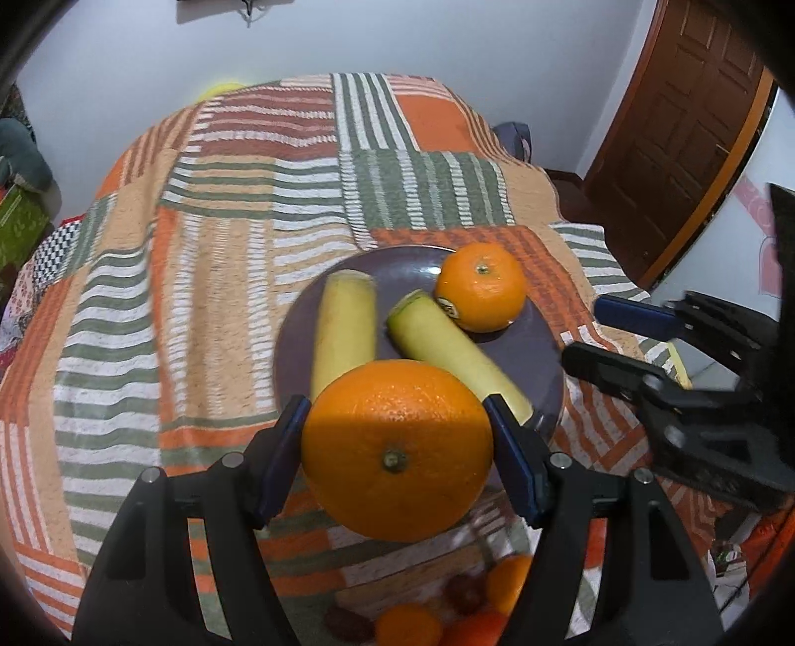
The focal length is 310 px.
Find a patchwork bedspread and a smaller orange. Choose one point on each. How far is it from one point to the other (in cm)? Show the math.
Patchwork bedspread: at (198, 278), depth ≈ 19.4 cm
Smaller orange: at (482, 293), depth ≈ 18.5 cm
Difference in the image plane ≈ 20.4 cm
Depth difference = 19.4 - 18.5 = 0.9 cm
Total distance = sqrt(difference in the image plane^2 + depth difference^2) = sqrt(20.4^2 + 0.9^2) = 20.4 cm
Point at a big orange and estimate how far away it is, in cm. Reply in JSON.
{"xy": [397, 447], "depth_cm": 7.8}
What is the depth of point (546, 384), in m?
0.186
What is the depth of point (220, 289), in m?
0.209
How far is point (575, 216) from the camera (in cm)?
151.8
